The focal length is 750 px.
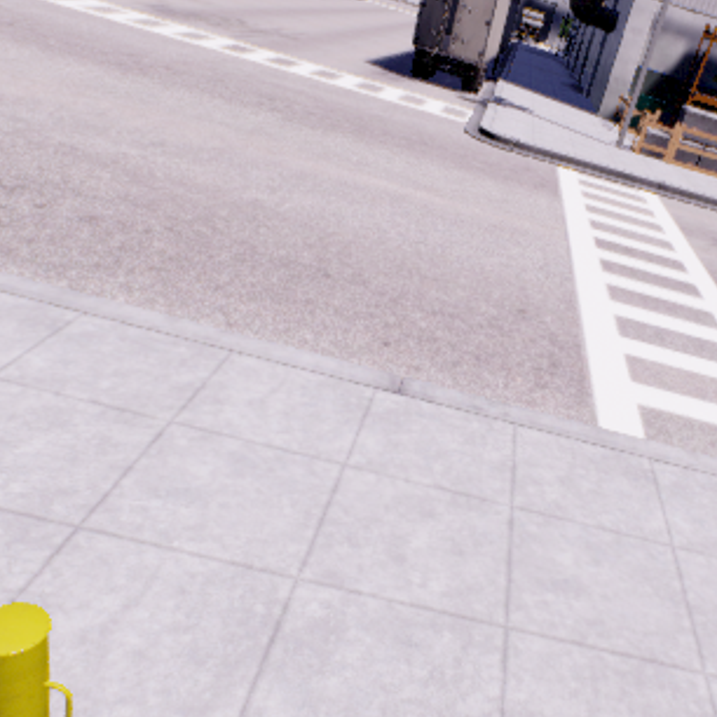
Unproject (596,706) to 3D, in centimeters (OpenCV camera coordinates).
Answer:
(136, 198, 403)

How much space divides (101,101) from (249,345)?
9886 mm

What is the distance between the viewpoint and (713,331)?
10802 millimetres

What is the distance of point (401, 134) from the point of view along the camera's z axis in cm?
1893

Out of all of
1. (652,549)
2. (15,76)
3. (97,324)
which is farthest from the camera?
(15,76)

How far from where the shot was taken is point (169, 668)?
397 centimetres

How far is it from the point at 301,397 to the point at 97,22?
799 inches

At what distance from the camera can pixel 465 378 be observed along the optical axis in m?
7.91

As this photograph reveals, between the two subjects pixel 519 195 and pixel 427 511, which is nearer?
pixel 427 511

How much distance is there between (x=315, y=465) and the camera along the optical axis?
18.6 ft

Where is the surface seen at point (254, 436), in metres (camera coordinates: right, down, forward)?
(-0.72, 0.60, 5.87)

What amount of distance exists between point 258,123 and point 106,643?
13951 mm

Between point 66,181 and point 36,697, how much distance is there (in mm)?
9238

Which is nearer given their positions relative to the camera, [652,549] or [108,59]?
[652,549]

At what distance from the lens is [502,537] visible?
5.24 meters

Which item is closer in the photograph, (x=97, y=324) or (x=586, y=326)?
(x=97, y=324)

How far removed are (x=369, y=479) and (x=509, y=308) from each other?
5.04 metres

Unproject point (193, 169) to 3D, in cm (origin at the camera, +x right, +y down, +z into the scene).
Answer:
(-243, -293, 1252)

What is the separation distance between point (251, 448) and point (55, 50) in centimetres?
1560

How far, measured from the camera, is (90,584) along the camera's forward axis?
14.4 ft

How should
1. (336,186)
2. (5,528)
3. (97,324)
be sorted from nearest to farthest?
(5,528), (97,324), (336,186)

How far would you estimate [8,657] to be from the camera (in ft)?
8.33

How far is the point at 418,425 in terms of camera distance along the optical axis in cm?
640
